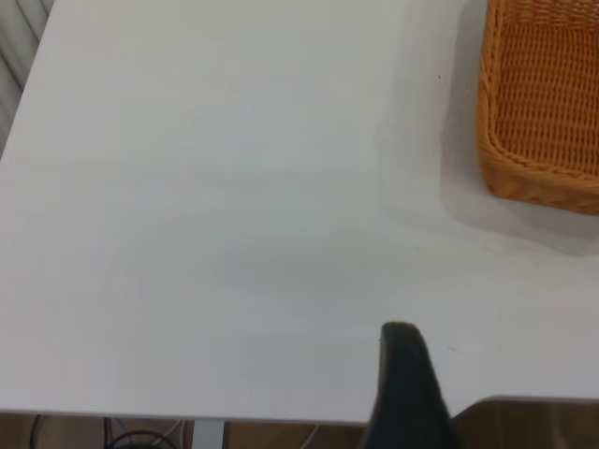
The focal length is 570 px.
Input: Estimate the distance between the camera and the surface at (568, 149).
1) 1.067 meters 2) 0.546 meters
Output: 2
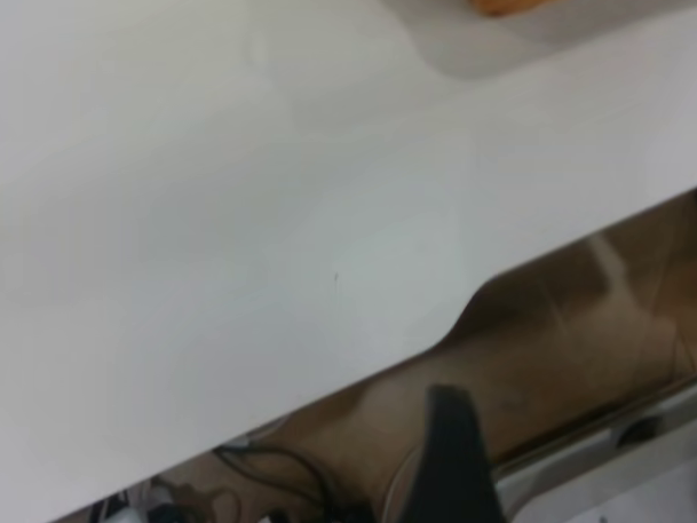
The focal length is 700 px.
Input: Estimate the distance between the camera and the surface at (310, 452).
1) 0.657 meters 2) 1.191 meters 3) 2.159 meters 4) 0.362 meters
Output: 2
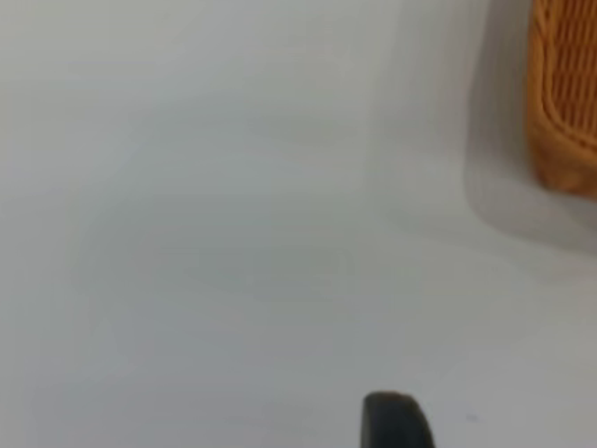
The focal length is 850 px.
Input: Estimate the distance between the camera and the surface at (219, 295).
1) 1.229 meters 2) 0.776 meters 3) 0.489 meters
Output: 3
